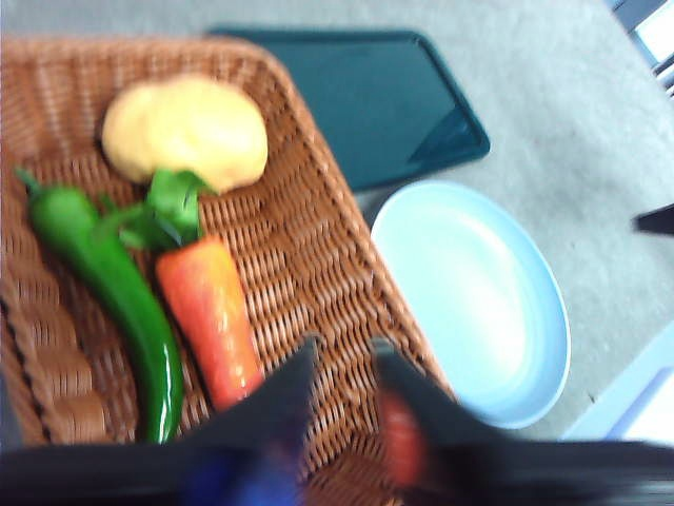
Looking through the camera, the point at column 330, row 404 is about 10cm away.
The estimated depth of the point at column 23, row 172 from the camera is 25cm.
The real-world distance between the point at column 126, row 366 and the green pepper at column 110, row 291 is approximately 4cm.
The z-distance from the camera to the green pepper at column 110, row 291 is 23cm.
